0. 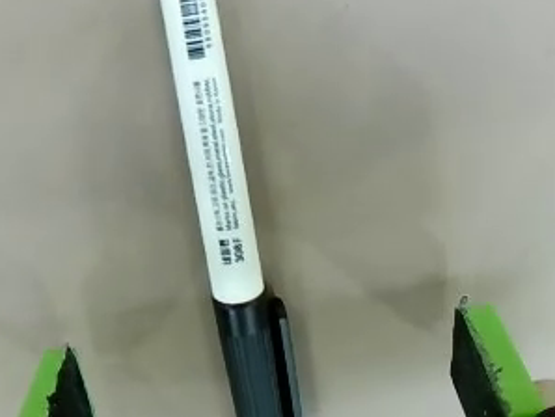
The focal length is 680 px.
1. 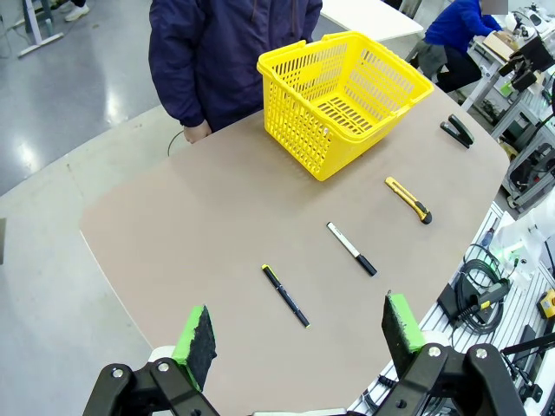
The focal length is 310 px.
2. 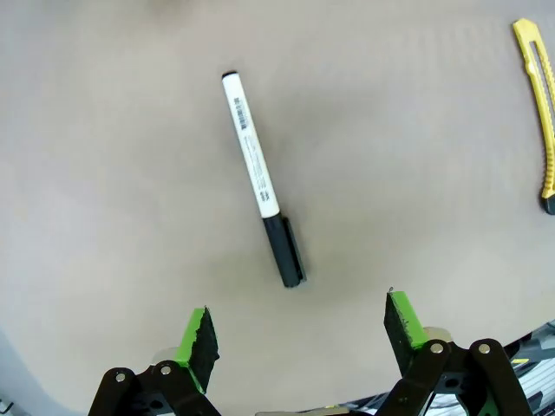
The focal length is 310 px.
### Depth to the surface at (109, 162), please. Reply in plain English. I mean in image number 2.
That's 19.6 cm.

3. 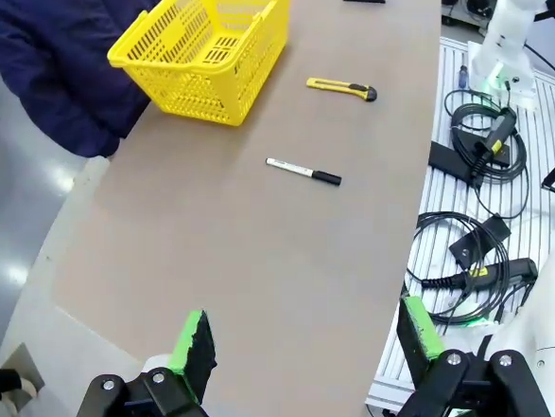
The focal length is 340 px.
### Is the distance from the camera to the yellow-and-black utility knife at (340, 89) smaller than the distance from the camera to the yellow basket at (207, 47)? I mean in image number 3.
yes

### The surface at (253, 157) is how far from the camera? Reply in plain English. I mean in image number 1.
Close to 66.6 cm.

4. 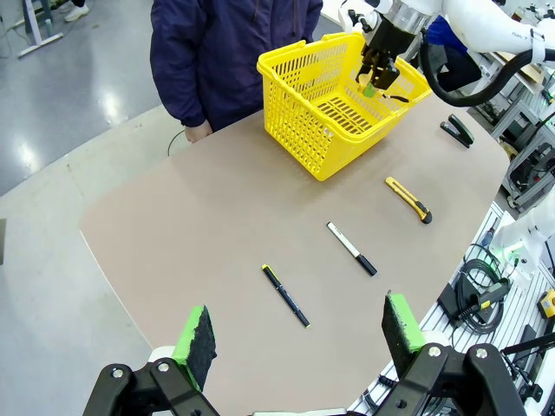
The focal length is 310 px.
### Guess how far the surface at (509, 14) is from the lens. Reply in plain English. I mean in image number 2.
I'd estimate 14.2 cm.

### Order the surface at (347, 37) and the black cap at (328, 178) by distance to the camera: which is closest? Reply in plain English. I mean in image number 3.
The black cap at (328, 178), by the look of it.

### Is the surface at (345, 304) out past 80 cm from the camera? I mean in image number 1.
no

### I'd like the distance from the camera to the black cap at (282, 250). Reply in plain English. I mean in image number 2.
The depth is 19.4 cm.

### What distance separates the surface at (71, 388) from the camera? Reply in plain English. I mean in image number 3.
Looks like 129.3 cm.

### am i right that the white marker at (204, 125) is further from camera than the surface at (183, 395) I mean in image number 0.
no

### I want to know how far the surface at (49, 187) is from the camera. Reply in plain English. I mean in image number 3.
Close to 181.1 cm.

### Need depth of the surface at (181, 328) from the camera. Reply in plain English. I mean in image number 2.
Approximately 23.0 cm.

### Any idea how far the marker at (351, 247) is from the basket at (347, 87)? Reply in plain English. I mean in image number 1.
I get 45.7 cm.

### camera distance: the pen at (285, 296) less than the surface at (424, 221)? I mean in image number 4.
yes

